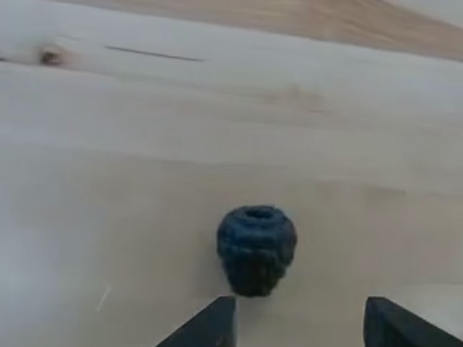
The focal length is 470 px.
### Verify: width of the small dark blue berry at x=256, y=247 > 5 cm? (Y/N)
N

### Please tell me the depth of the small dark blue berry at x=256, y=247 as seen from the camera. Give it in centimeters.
13.0 cm

